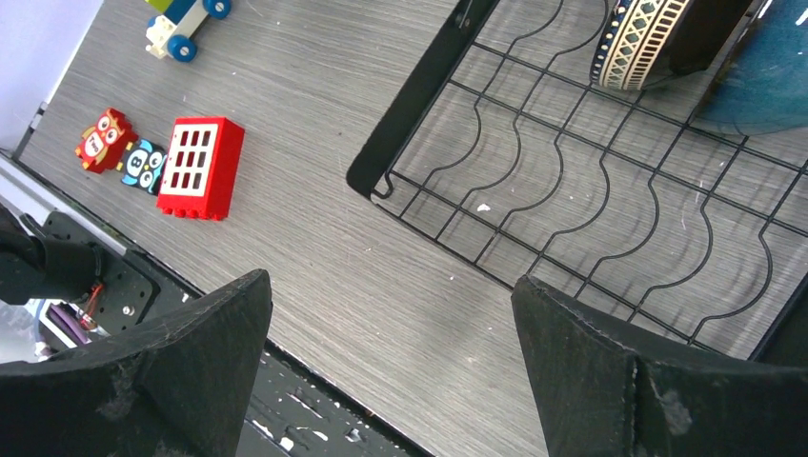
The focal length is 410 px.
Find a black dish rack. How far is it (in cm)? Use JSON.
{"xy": [554, 175], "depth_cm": 32.4}
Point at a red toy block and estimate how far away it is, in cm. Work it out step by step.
Position in the image: (200, 166)
Edges: (190, 217), (210, 117)
Size in pixels = √((210 - 190)² + (217 - 117)²) = 102 px
Physical size ≈ 10.1 cm
Distance from the camera = focal length · physical size / size in pixels = 410 · 10.1 / 102 = 40.6 cm
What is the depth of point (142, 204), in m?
0.460
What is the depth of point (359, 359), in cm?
34.9
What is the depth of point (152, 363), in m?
0.077
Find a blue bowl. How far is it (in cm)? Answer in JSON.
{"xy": [753, 104], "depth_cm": 21.3}
